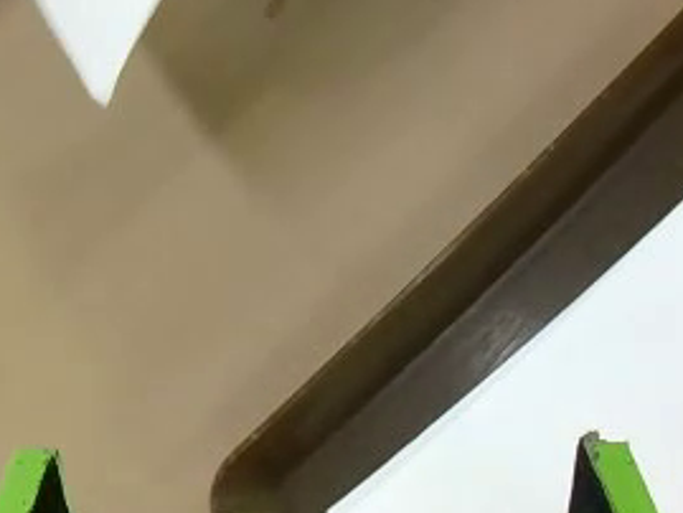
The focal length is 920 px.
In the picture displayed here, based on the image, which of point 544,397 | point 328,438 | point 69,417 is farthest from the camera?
point 69,417

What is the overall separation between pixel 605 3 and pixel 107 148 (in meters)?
0.300

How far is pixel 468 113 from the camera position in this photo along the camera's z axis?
448 mm

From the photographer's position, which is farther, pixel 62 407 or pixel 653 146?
pixel 62 407

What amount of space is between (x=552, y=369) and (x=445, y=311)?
56mm

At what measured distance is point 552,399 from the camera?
0.391 meters

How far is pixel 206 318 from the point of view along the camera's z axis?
1.575 feet

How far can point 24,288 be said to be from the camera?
54.1 cm

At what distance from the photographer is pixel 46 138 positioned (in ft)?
1.852

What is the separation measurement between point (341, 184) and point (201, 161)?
3.54 inches

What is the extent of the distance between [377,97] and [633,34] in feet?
0.445

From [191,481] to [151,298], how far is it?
4.11 inches

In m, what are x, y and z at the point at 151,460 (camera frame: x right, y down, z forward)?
(-0.100, 0.110, 0.473)

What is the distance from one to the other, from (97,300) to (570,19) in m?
0.302

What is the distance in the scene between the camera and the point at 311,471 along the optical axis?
0.428 meters

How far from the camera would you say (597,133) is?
39.7 cm

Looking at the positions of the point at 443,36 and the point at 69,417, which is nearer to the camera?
the point at 443,36

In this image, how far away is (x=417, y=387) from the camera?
1.374 feet

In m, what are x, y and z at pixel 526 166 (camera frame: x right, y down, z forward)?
(0.082, -0.039, 0.398)

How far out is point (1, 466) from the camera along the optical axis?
1.689 ft

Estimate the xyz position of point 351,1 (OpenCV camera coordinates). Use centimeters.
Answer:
(0.6, -14.1, 49.4)

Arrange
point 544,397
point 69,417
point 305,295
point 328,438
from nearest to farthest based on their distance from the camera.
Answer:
point 544,397
point 328,438
point 305,295
point 69,417
